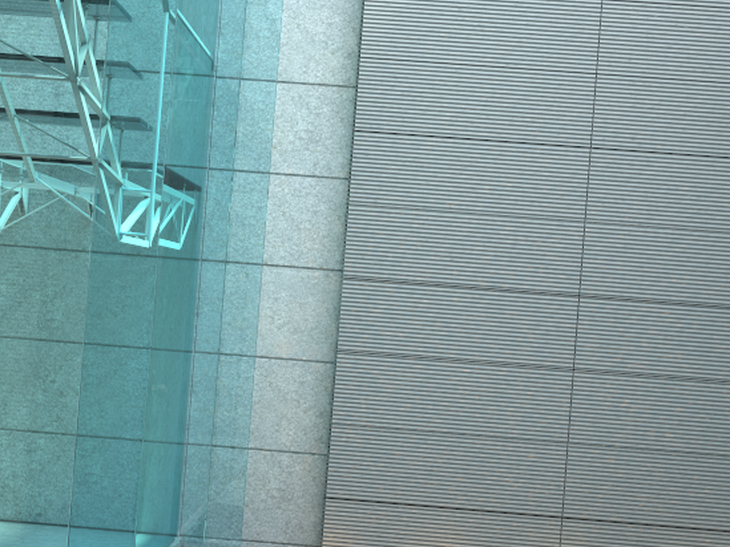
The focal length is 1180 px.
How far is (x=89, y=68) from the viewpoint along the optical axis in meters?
3.11

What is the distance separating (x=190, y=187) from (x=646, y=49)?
2.47 m

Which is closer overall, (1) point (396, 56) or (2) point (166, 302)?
(2) point (166, 302)

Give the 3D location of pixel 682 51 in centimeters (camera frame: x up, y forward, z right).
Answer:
(93, 495, 132)

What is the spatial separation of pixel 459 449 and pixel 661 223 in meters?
1.27

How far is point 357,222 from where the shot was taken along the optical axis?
4960 millimetres

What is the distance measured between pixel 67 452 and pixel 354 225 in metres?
2.06

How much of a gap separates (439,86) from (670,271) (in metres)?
1.23

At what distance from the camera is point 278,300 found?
5.14 meters

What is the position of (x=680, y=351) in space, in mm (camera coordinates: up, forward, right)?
(-324, 4920, 1309)

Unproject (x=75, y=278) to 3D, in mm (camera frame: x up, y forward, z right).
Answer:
(-12, 3121, -771)

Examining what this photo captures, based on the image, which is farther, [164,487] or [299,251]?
[299,251]

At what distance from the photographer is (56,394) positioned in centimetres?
302

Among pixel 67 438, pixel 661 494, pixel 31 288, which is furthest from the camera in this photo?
pixel 661 494

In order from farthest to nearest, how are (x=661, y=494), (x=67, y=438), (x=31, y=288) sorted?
(x=661, y=494), (x=67, y=438), (x=31, y=288)

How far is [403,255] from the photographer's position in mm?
4950

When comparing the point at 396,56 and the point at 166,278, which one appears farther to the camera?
the point at 396,56

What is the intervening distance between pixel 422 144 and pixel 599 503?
1.68 meters

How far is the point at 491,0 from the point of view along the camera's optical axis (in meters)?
4.98

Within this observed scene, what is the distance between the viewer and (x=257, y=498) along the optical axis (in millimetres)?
5127

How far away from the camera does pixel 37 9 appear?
104 inches

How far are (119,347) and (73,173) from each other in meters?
0.52

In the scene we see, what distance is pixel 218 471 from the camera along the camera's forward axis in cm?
418
